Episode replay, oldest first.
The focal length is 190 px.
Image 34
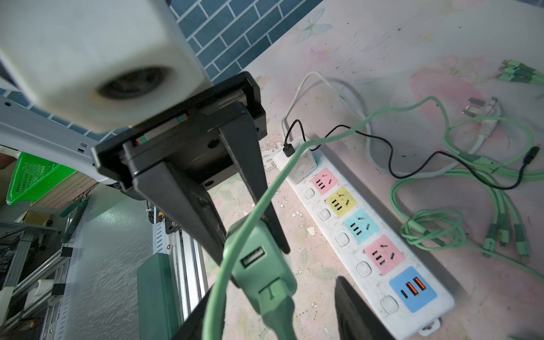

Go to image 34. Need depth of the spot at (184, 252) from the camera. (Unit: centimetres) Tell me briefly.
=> Maybe 43 cm.
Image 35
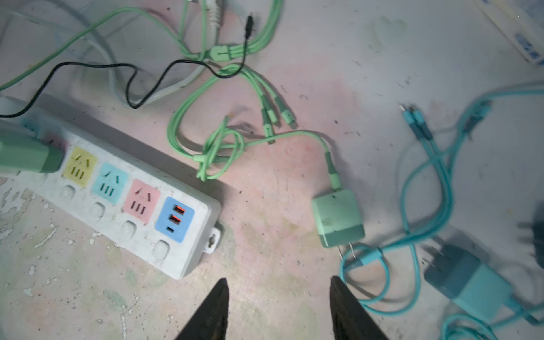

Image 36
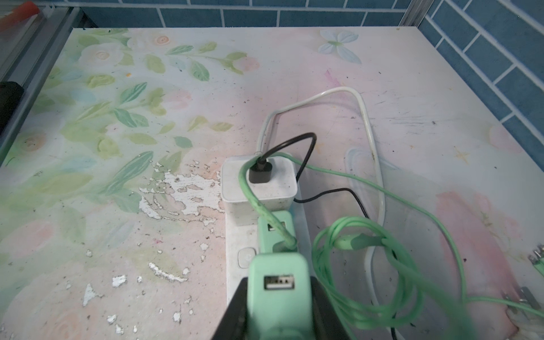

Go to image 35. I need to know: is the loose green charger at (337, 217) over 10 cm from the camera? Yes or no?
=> yes
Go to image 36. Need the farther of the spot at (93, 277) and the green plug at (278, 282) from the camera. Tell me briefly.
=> The spot at (93, 277) is more distant.
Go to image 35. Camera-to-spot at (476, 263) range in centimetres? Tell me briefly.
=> Estimated at 16 cm.
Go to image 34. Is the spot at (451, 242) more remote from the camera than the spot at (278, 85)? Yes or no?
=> no
